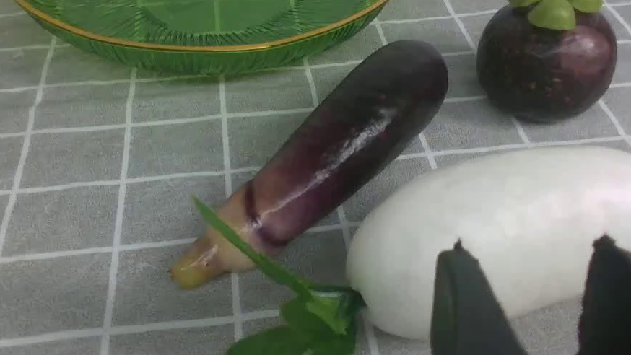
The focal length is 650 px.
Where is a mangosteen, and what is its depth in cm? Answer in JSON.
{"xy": [547, 53], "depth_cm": 29.8}
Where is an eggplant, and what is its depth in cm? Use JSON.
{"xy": [341, 150], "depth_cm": 27.2}
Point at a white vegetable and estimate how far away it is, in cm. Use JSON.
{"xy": [522, 214], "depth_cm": 21.6}
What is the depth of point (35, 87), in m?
0.359
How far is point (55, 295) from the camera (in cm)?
26.0
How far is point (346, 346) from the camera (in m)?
0.229
